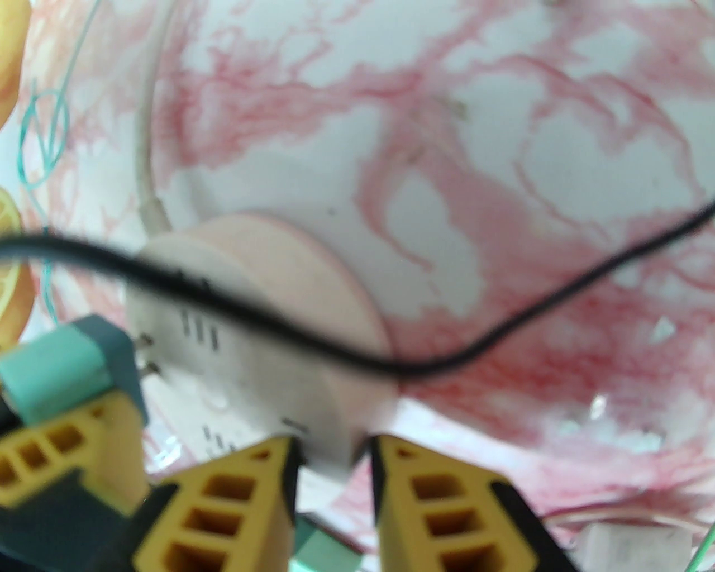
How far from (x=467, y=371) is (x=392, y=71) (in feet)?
0.254

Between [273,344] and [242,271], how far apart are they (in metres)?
0.018

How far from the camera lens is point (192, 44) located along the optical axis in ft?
0.353

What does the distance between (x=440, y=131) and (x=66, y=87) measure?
0.251m

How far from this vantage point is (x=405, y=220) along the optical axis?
0.089 m

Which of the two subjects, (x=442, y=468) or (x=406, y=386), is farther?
(x=406, y=386)

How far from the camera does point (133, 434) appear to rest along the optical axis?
87 mm

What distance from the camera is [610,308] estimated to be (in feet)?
0.218

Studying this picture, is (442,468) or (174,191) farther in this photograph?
(174,191)

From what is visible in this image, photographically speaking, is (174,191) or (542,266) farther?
(174,191)

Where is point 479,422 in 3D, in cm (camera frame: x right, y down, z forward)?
(4.1, 4.3, 9.3)

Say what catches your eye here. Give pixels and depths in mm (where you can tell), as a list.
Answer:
- plug (50, 368): 74 mm
- black cable (335, 346)
- socket (313, 290): 87 mm

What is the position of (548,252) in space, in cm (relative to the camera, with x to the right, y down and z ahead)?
(4.7, -0.4, 7.2)

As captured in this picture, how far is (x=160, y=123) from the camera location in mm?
127

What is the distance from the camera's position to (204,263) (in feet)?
0.291

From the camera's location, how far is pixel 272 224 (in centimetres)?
10.3

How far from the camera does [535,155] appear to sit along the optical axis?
6.8cm

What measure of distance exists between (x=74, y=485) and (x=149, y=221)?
10.3 centimetres
